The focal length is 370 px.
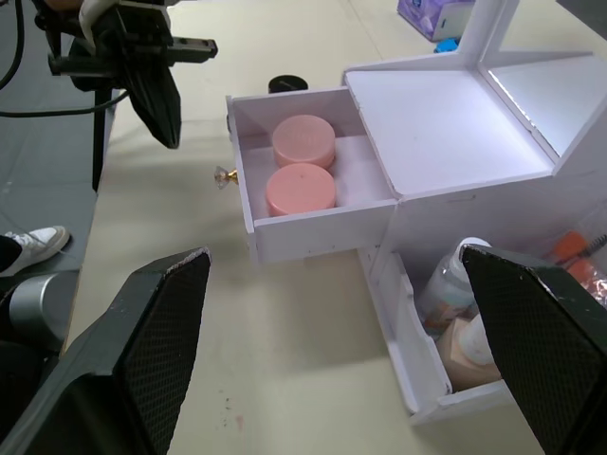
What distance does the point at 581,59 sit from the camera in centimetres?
36.2

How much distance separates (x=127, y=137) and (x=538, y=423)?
0.471m

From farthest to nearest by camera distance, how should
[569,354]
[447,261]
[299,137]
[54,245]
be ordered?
[54,245]
[299,137]
[447,261]
[569,354]

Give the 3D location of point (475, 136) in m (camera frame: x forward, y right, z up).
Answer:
(0.286, 0.131, 0.068)

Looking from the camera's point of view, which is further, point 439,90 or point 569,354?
point 439,90

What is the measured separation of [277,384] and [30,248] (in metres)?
1.175

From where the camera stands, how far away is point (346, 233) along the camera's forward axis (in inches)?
10.13

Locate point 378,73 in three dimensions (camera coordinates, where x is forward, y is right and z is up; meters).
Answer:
(0.334, 0.066, 0.135)

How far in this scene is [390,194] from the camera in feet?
0.950

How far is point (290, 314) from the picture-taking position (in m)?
0.315

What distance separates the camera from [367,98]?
0.311 metres

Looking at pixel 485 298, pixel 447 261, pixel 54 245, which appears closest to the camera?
pixel 485 298

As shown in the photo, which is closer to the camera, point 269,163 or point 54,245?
point 269,163

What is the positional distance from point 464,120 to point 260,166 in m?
0.171

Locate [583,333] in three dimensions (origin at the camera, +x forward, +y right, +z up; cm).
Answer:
(6.0, 4.5, -1.8)

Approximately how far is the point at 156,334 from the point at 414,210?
20.7 centimetres

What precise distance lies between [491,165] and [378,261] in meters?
0.107

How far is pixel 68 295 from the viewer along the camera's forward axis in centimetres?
44.1

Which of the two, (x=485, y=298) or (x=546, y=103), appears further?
(x=546, y=103)

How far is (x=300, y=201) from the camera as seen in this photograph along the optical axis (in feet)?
0.895

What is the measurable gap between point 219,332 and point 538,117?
311 millimetres

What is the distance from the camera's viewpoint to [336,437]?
0.261 metres

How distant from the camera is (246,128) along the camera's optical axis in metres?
0.331
